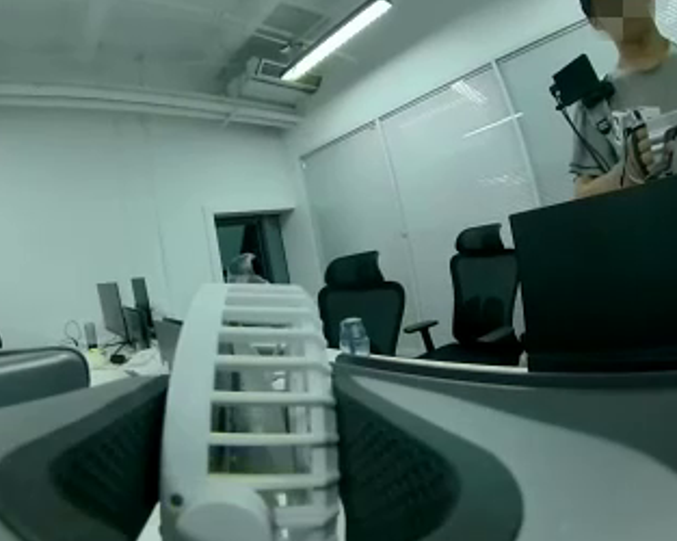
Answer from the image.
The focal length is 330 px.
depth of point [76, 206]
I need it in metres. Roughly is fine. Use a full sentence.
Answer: The camera is separated from point [76, 206] by 2.1 m.
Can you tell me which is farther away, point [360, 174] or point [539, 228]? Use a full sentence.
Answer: In this photo, of point [360, 174] and point [539, 228], the more distant one is point [360, 174].
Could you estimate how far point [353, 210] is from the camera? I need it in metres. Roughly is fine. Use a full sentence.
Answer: Point [353, 210] is at a depth of 3.4 m.
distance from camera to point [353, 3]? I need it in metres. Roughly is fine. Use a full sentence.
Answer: From where the picture was taken, point [353, 3] is about 2.7 m away.
